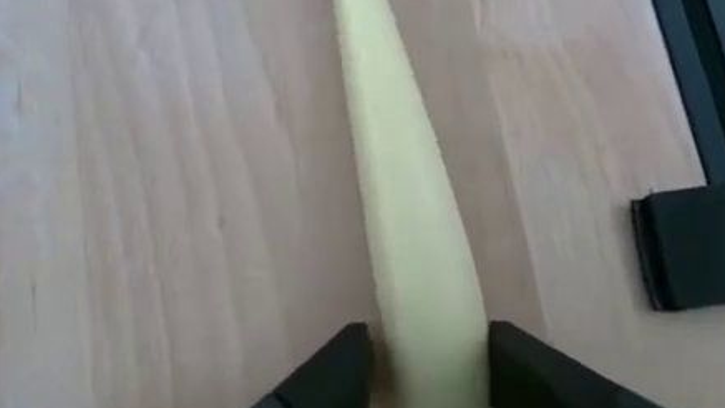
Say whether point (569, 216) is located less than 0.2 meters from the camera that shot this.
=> Yes.
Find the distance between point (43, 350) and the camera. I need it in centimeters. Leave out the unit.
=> 10.9
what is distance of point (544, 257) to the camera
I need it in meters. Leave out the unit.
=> 0.114
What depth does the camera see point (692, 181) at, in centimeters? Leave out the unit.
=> 11.9
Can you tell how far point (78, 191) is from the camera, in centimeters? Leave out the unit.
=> 11.8
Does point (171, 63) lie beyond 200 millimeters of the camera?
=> No.
